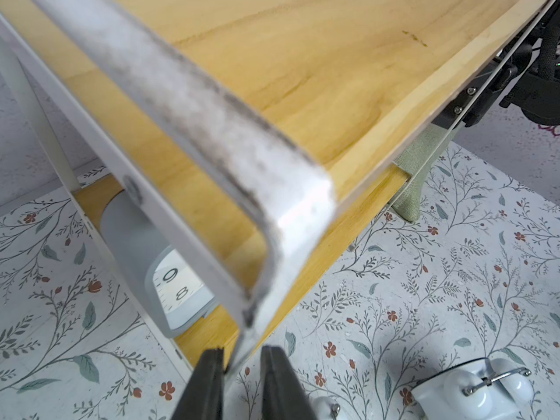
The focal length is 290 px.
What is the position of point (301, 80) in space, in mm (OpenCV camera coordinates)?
(6, -41, 100)

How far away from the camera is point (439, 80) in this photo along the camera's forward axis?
0.12m

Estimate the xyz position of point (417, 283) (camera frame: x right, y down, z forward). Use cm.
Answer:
(19.9, 10.0, 46.2)

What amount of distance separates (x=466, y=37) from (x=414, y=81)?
56mm

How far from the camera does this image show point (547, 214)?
2.016ft

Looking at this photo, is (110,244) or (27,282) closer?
(110,244)

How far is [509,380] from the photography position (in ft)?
0.99

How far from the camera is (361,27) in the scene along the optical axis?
5.05 inches

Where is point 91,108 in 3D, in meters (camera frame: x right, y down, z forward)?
(-0.049, -0.024, 0.070)

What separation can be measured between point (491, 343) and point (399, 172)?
274mm

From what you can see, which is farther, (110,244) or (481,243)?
(481,243)

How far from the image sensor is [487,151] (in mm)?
722

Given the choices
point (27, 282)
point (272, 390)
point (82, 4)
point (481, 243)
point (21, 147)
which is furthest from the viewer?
point (481, 243)

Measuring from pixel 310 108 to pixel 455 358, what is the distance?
438mm

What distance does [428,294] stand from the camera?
1.495 feet

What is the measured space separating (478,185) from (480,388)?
1.410 feet

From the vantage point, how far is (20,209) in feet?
1.26

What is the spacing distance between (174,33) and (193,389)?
10.6 cm

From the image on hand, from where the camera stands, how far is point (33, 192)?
41.5 cm

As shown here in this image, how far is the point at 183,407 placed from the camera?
71 mm

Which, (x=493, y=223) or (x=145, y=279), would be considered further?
(x=493, y=223)

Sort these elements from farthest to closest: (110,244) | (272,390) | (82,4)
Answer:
(110,244), (272,390), (82,4)

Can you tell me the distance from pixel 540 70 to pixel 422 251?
27.2 centimetres
